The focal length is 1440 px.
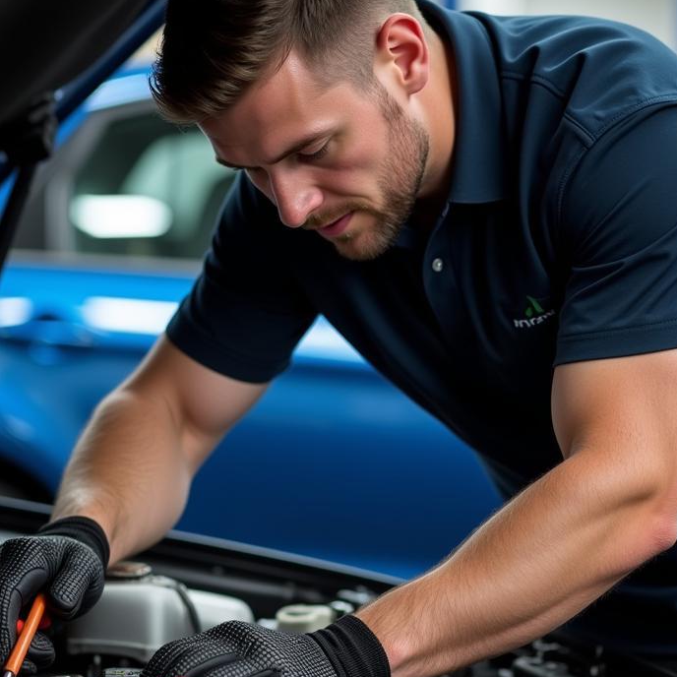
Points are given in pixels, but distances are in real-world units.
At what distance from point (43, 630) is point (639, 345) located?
2.19ft

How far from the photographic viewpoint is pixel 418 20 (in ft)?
5.06

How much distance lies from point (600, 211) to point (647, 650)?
20.7 inches

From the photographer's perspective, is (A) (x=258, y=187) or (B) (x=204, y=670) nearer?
(B) (x=204, y=670)

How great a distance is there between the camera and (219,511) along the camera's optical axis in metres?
3.18

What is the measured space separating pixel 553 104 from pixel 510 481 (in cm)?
48

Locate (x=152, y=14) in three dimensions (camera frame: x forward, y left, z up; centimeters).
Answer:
(178, 23, 40)

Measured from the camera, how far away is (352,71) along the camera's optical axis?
144cm

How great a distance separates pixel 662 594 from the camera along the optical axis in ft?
5.15

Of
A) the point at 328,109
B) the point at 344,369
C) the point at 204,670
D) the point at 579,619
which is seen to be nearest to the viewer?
the point at 204,670

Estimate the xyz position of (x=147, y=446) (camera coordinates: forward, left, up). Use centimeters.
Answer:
(179, 24, -13)

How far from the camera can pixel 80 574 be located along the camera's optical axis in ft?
4.75

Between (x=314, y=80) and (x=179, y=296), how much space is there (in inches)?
68.2

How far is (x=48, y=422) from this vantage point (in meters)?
3.11

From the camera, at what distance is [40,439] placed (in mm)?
3106

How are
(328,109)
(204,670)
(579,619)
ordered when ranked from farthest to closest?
1. (579,619)
2. (328,109)
3. (204,670)

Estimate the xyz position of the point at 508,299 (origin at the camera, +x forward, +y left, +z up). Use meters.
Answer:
(1.53, -0.18, 0.04)

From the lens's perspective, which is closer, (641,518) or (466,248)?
(641,518)

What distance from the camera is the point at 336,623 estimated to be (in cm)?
129

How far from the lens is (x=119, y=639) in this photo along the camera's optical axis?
5.15 ft

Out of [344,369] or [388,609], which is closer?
[388,609]

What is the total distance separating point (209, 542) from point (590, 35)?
850 millimetres

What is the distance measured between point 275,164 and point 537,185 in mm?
275
